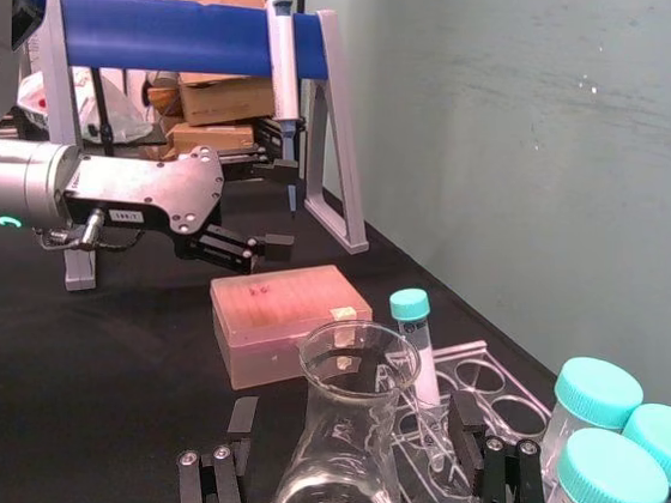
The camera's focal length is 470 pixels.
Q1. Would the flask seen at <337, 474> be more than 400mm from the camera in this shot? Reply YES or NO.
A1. NO

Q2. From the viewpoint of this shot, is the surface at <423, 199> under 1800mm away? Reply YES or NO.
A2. YES

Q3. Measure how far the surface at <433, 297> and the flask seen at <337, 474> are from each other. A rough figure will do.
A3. Approximately 342mm

